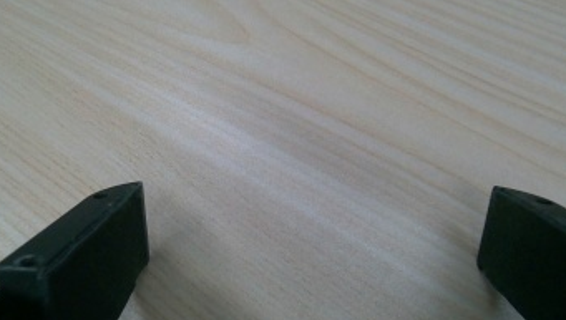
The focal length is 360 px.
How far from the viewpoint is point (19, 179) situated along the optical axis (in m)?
0.107

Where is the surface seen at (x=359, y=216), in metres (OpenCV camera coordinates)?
(0.022, 0.016, 0.104)

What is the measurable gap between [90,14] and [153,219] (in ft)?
0.313

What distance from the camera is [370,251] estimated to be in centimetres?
9.9

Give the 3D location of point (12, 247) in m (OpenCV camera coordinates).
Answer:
(-0.075, 0.024, 0.097)

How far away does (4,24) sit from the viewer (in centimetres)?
14.1

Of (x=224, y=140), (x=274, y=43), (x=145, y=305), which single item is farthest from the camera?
(x=274, y=43)

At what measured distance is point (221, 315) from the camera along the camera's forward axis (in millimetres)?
90

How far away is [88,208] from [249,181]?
4.9 centimetres

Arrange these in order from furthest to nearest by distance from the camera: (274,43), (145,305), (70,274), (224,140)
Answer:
(274,43) > (224,140) > (145,305) > (70,274)

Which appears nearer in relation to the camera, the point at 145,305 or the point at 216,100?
the point at 145,305

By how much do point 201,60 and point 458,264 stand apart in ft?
0.351

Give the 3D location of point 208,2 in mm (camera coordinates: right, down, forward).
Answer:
(-30, -64, 148)

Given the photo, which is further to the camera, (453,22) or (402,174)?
(453,22)

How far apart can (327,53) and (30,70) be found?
0.355 ft

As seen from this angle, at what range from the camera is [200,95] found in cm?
12.4

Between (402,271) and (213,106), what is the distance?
0.078 meters

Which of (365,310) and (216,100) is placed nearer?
(365,310)

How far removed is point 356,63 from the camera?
133mm

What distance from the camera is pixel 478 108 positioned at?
0.405ft

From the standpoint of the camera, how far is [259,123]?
0.391 ft

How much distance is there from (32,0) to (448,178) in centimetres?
17.3

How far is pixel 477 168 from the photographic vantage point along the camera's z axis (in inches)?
4.41
